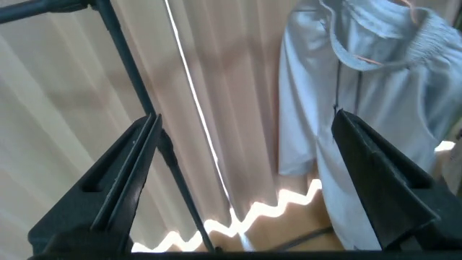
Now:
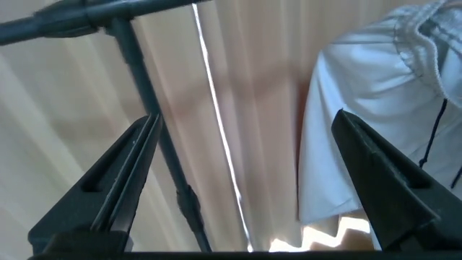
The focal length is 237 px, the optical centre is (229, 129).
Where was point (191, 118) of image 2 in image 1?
[168, 88]
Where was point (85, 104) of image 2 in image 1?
[75, 76]
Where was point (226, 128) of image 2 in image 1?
[199, 96]
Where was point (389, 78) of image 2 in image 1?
[318, 41]
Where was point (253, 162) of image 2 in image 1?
[225, 127]
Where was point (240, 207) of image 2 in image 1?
[218, 171]
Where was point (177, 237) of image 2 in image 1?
[164, 202]
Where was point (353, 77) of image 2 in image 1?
[294, 44]
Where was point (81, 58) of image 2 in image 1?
[69, 35]
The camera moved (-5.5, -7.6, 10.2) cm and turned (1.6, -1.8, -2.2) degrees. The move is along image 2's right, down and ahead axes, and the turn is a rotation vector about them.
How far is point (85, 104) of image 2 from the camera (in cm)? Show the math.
Same point in image 1: (75, 76)
Lens distortion: small
Corrected for the turn = (75, 76) rotated by (-1.6, 1.8, 2.2) degrees = (88, 78)
Disparity in y = 78 - 104 = -26 px
Pixels from centre = 78 - 129 = -51 px
Depth = (focal length × move down - pixels from centre × move ahead) / disparity = (237 × (-7.6) - (-51) × 10.2) / (-26) = (-1801.2 - (-520.2)) / (-26) = -1281 / (-26) = 49.3 cm
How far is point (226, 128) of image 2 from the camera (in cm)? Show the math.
Same point in image 1: (199, 96)
Lens distortion: small
Corrected for the turn = (199, 96) rotated by (-1.6, 1.8, 2.2) degrees = (208, 102)
Disparity in y = 102 - 128 = -26 px
Pixels from centre = 102 - 129 = -27 px
Depth = (focal length × move down - pixels from centre × move ahead) / disparity = (237 × (-7.6) - (-27) × 10.2) / (-26) = (-1801.2 - (-275.4)) / (-26) = -1525.8 / (-26) = 58.7 cm
